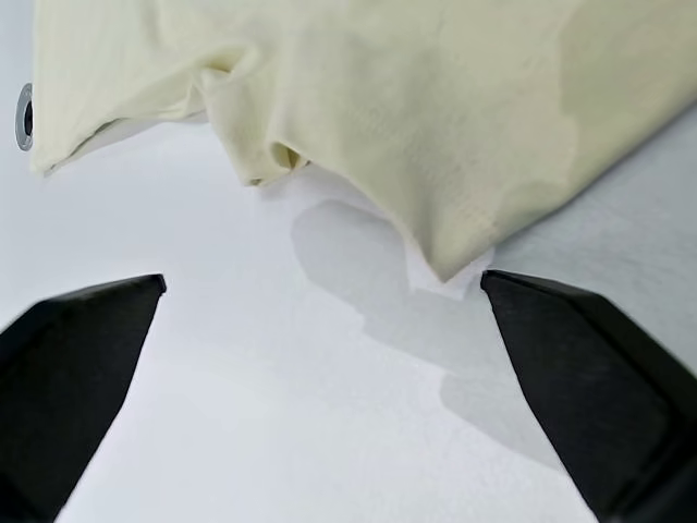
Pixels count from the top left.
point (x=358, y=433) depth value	12.9 centimeters
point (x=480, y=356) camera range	10.6 centimeters
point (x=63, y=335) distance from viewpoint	6.3 centimeters
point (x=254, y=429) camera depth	15.6 centimeters
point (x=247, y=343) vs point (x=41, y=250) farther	Point (x=41, y=250)
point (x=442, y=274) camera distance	10.7 centimeters
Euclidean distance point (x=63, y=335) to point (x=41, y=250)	28.1 centimeters
